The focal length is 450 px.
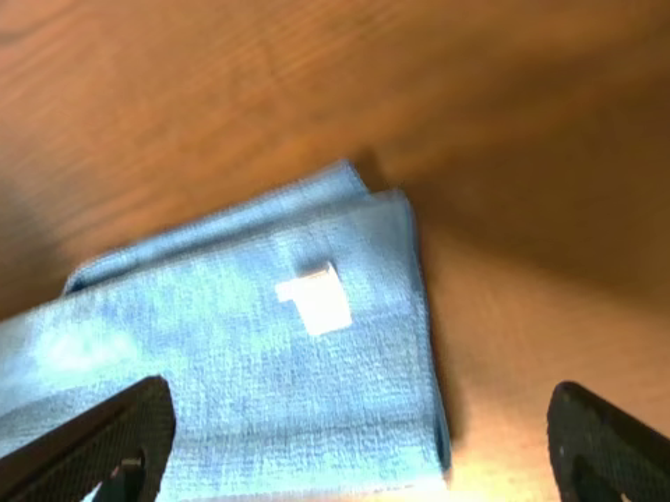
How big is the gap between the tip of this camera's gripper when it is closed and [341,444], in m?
0.105

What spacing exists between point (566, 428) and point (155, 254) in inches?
8.22

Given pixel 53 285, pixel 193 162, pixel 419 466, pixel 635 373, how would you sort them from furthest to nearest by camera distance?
pixel 53 285, pixel 193 162, pixel 419 466, pixel 635 373

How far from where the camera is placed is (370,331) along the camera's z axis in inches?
7.47

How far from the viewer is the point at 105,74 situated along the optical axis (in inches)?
10.94

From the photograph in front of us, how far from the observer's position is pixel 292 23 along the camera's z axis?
0.725 feet

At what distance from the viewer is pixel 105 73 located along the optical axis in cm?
27.8

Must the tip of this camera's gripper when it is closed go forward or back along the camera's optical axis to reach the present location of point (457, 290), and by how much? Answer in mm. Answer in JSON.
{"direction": "forward", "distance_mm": 81}

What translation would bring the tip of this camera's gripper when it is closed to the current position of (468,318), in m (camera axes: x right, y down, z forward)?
(0.047, -0.008, 0.078)

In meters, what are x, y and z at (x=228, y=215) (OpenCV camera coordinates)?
(-0.052, -0.017, 0.223)

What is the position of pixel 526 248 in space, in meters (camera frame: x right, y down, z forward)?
(0.072, -0.001, 0.166)

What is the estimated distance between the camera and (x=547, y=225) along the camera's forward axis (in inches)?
6.43

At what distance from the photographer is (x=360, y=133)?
0.200 meters

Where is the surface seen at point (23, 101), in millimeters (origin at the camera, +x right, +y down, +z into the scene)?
(-209, -101, 312)

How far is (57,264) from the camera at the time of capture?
0.923ft

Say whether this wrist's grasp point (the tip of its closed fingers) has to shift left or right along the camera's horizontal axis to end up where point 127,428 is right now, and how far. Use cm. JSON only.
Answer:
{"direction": "left", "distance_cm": 4.0}

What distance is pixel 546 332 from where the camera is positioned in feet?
0.527

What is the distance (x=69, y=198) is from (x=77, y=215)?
0.046 feet

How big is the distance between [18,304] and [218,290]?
174mm

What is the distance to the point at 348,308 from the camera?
0.190 meters

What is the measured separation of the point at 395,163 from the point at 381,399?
0.323ft

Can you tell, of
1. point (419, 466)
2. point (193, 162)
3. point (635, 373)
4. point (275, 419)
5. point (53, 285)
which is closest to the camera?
point (635, 373)

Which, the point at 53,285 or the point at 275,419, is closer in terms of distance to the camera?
the point at 275,419

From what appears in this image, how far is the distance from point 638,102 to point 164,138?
22.4 cm

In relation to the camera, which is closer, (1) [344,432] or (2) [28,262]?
(1) [344,432]

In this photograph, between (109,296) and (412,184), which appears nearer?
(412,184)

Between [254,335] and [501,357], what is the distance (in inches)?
4.20
